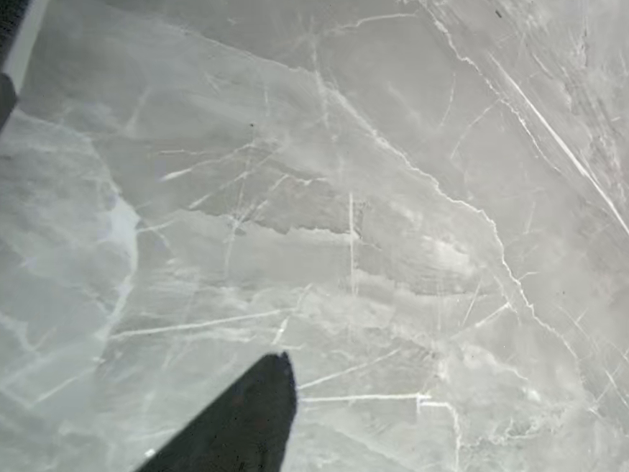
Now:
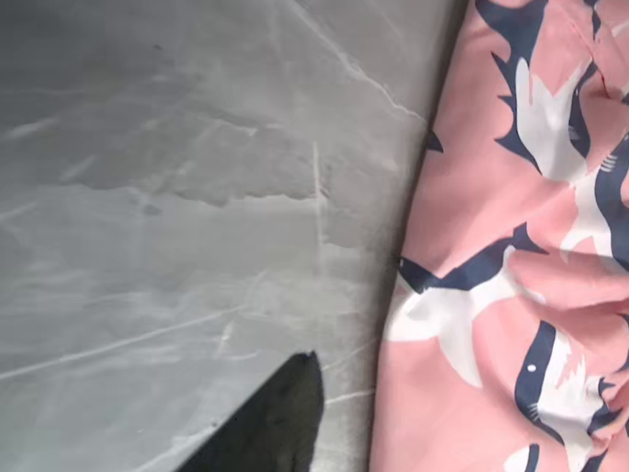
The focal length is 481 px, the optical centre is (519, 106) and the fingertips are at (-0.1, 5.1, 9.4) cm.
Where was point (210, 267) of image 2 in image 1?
[274, 276]
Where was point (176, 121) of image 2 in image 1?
[259, 174]
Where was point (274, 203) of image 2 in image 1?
[320, 235]
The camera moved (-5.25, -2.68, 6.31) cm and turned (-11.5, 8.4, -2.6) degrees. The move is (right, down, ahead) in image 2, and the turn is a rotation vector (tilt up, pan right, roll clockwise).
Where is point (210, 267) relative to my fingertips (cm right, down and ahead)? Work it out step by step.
In image 1: (274, 276)
Lens distortion: small
Without the rotation = (274, 276) rotated by (11.5, -8.4, 2.6) degrees = (187, 170)
Disparity in y = 170 - 267 = -97 px
Pixels from centre = 170 - 106 = 64 px
Depth = (focal length · move down - pixels from centre · move ahead) / disparity = (481 · (-2.68) - 64 · 6.31) / (-97) = (-1289.08 - 403.84) / (-97) = -1692.92 / (-97) = 17.5 cm
Right of the camera ≈ -11.2 cm
Down from the camera ≈ 5.4 cm
From the fingertips = (right, down, depth) - fingertips = (-11.2, 5.4, 17.5) - (-0.1, 5.1, 9.4) = (-11.1, 0.3, 8.1) cm
Between the fingers? no
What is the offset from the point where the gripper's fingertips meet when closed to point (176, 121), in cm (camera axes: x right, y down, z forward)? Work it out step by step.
In image 1: (259, 174)
Lens distortion: small, but non-square pixels can throw off triangulation
Depth ≈ 16.1 cm
Right of the camera = (x - centre x) · depth / focal length = (176 - 519) · 16.1 / 481 = -11.5 cm
Down from the camera = (y - centre y) · depth / focal length = (121 - 106) · 16.1 / 481 = 0.5 cm
From the fingertips = (right, down, depth) - fingertips = (-11.5, 0.5, 16.1) - (-0.1, 5.1, 9.4) = (-11.4, -4.6, 6.7) cm
Between the fingers? no
